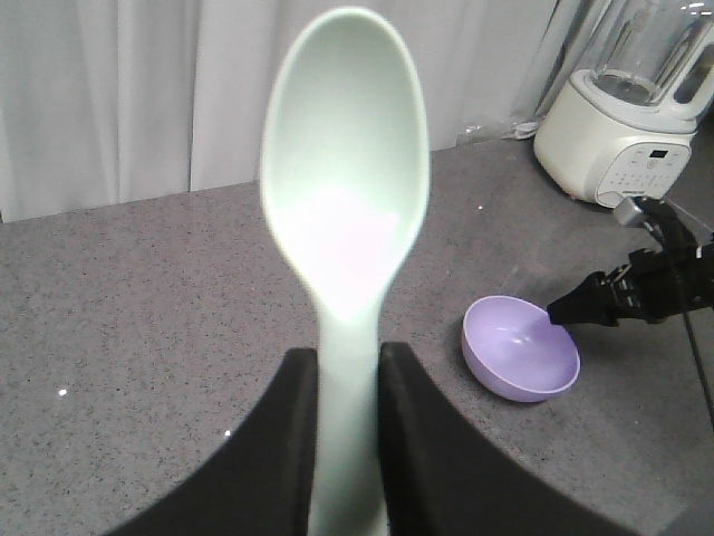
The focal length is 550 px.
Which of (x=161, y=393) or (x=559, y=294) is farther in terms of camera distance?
(x=559, y=294)

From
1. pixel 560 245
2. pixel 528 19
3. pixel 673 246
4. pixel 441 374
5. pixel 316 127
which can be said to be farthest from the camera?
pixel 528 19

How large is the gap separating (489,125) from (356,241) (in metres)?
1.018

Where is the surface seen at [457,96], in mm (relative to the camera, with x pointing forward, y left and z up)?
(963, -199, 257)

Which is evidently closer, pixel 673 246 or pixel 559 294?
pixel 673 246

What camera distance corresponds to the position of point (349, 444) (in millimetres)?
108

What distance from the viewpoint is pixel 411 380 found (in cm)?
9.8

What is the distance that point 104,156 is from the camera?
27.81 inches

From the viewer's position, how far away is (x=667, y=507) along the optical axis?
1.887ft

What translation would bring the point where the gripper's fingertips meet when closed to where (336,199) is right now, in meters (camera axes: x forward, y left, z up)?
(0.020, 0.002, 0.042)

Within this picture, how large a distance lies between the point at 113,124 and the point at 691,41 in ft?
2.795

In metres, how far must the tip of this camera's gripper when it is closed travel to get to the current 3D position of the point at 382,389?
0.017

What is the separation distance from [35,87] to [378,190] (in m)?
0.589

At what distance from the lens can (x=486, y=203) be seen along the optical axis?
0.927 m

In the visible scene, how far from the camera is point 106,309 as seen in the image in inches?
24.29

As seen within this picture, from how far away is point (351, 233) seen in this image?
13.8 cm

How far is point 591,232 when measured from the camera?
3.035 ft

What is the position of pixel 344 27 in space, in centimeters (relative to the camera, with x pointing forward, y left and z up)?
(13.3, 0.0, 5.2)

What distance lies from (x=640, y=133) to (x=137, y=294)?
77.9cm

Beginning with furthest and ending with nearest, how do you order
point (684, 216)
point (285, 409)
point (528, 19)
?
point (684, 216) > point (528, 19) > point (285, 409)

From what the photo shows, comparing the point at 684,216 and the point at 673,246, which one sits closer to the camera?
the point at 673,246

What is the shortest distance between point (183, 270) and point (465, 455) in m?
0.642

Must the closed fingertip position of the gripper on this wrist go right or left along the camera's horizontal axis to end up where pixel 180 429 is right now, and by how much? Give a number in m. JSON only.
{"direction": "left", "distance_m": 0.157}

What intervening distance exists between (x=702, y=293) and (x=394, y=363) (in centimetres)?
52.4

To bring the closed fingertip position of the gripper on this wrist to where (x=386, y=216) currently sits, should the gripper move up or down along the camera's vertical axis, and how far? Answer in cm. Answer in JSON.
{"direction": "up", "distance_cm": 3.7}

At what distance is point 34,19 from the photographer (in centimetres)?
55.7

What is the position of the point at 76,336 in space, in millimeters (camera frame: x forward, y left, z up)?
(585, 280, -97)
